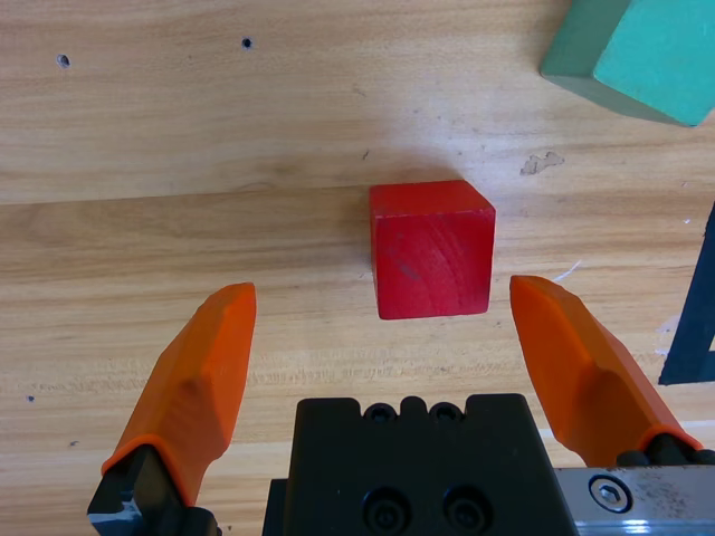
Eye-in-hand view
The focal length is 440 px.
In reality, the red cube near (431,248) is 4.1 cm wide.
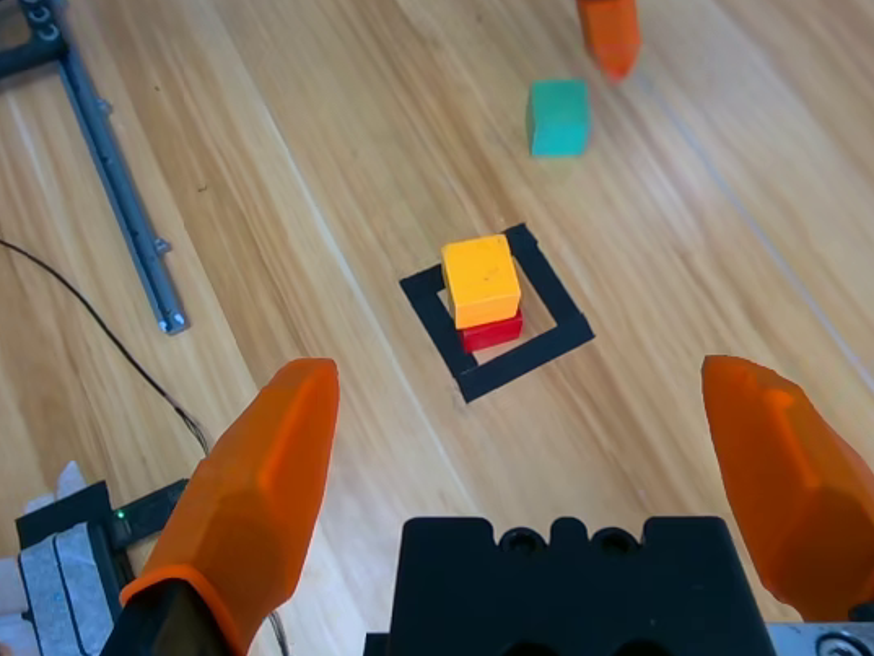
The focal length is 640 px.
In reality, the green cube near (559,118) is 4.6 cm wide.
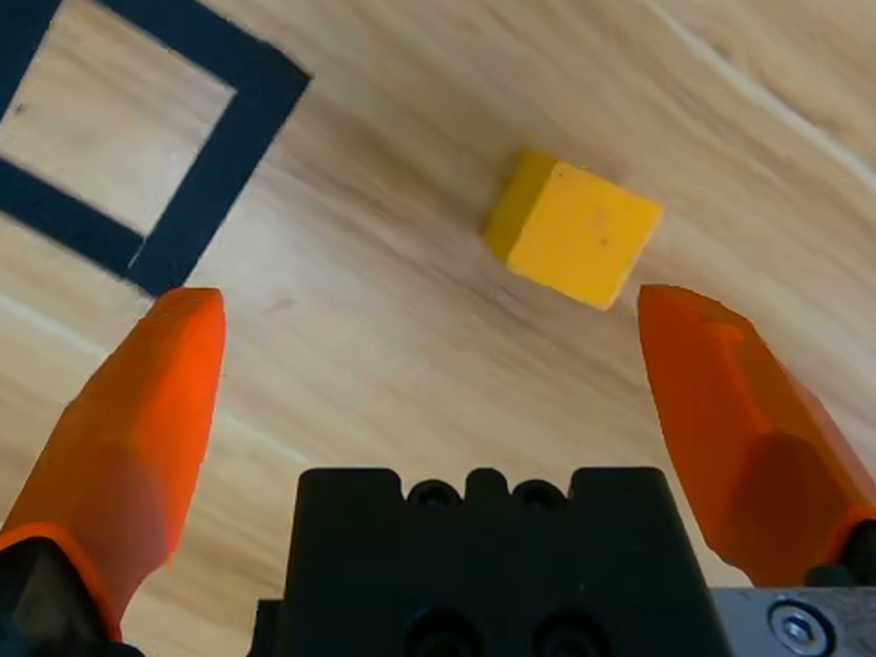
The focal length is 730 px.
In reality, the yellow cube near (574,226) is 5.3 cm wide.
